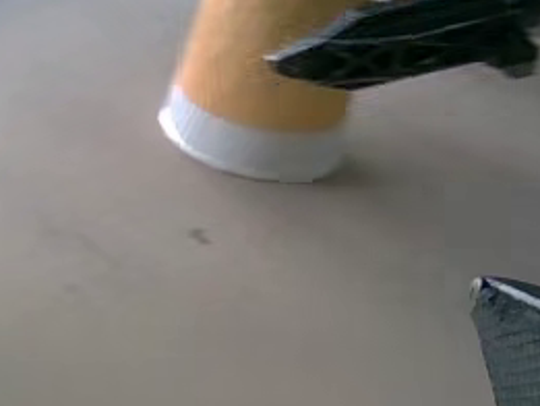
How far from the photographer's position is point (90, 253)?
0.251 metres

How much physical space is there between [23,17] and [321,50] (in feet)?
0.608

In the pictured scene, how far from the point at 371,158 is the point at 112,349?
0.164m

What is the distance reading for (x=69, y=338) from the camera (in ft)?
0.714

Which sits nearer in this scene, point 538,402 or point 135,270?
point 538,402

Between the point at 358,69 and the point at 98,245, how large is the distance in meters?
0.102

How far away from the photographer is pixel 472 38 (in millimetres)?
291

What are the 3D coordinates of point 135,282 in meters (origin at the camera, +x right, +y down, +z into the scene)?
(-0.041, 0.024, 0.245)

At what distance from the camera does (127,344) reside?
0.222 metres

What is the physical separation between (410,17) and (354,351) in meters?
0.110

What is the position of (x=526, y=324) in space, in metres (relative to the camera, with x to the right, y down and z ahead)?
(0.029, 0.014, 0.098)

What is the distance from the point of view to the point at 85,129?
0.316m

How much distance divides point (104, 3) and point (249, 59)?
0.163 m

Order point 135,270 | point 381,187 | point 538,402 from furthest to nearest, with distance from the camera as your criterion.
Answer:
point 381,187 > point 135,270 > point 538,402

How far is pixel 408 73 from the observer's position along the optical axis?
290 mm

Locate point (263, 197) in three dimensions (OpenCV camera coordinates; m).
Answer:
(-0.003, -0.002, 0.305)

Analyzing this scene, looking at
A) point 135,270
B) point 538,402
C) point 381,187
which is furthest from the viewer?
point 381,187

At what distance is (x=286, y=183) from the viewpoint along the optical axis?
12.51 inches

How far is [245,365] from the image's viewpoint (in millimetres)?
227

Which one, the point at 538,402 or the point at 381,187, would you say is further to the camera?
the point at 381,187

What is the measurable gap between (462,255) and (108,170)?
12.8cm

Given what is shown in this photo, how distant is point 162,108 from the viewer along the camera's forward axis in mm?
346
